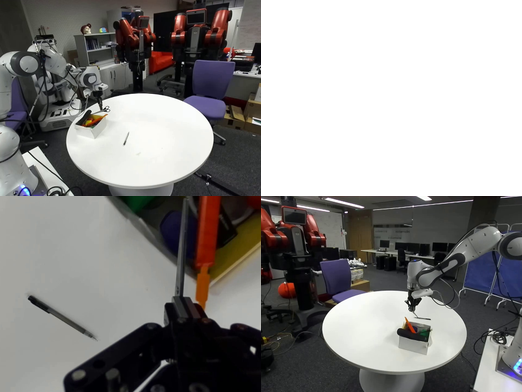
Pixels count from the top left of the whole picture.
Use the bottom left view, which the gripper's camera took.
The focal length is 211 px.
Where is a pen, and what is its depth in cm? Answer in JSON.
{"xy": [62, 317], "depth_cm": 39.9}
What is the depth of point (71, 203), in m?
0.321
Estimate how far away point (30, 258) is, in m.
0.363
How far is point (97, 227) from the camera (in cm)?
33.1
